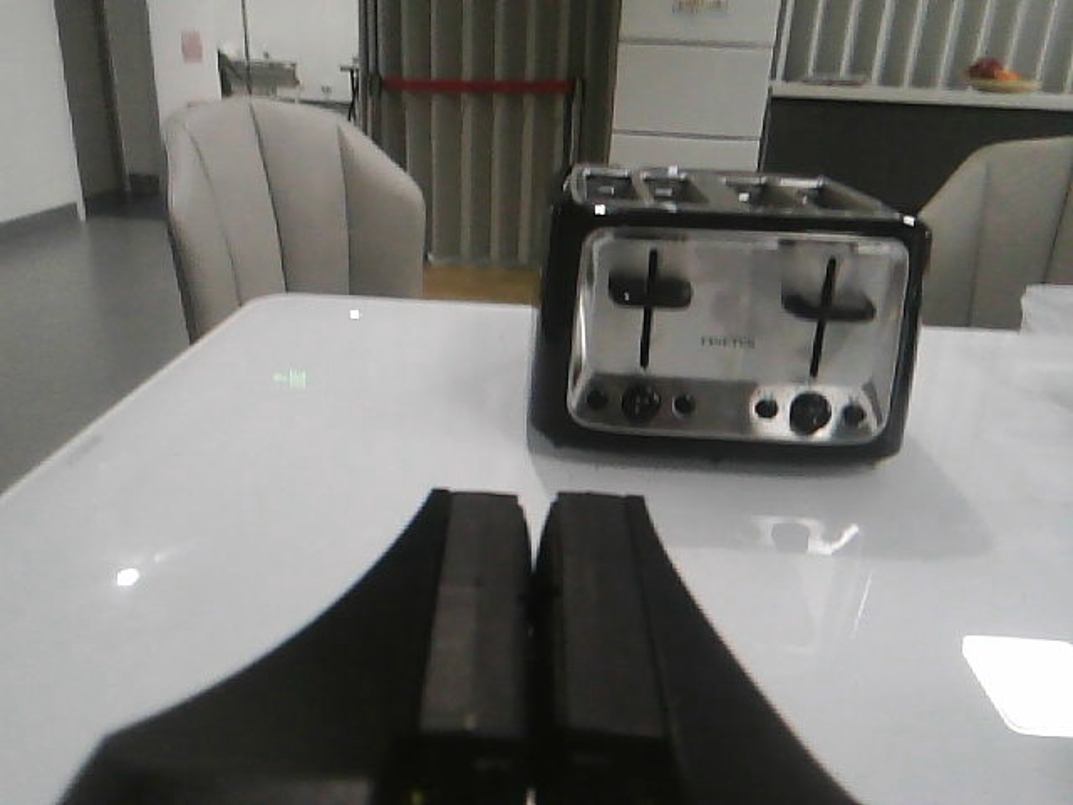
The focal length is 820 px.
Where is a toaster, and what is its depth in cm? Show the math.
Location: (731, 314)
Endpoints: (541, 299), (917, 328)
Apparent span = sqrt((917 - 541)^2 + (328 - 299)^2) = 377 px
Physical span: about 25.1 cm
Distance from the camera = focal length * physical span / apparent span = 820 * 25.1 / 377 = 54.6 cm
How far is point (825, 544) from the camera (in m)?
0.497
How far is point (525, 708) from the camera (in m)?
0.074
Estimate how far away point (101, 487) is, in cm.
52.2
